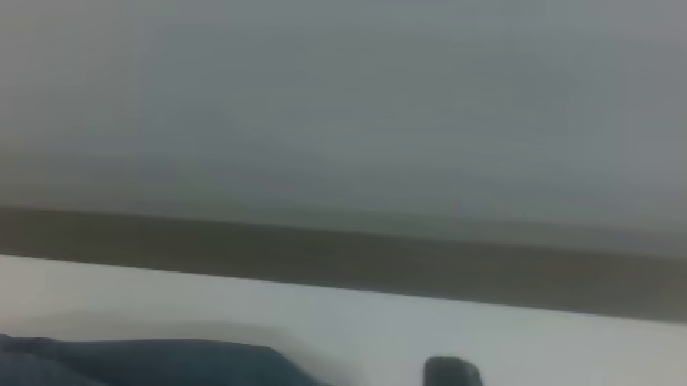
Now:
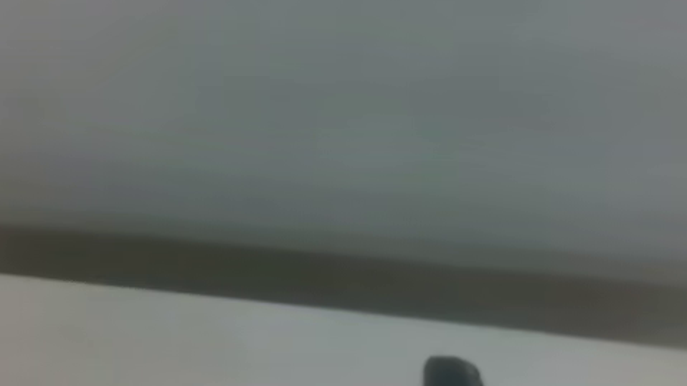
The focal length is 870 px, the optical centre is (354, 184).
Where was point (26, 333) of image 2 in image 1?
[25, 316]
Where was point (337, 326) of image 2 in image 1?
[343, 306]
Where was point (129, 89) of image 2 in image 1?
[125, 64]
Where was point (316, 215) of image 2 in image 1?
[320, 193]
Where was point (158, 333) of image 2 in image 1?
[159, 315]
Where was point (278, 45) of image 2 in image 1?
[277, 16]
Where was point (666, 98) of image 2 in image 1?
[682, 67]
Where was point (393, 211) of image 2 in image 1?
[399, 188]
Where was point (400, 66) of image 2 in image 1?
[405, 37]
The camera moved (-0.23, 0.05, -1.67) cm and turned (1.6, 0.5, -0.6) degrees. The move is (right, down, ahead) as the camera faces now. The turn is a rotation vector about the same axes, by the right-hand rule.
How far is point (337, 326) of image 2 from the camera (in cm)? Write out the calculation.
Match in image 1: (343, 306)
Lens distortion: small
Without the rotation = (343, 306) rotated by (-1.6, -0.5, 0.6) degrees = (334, 331)
Shift in y = 331 − 326 = 5 px, too small to triangulate
Depth ≈ 55.9 cm
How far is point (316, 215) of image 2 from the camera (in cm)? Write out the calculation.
Match in image 1: (320, 193)
Lens distortion: small
Without the rotation = (320, 193) rotated by (-1.6, -0.5, 0.6) degrees = (312, 217)
Shift in x = 312 − 316 = -4 px, too small to triangulate
Depth ≈ 61.0 cm
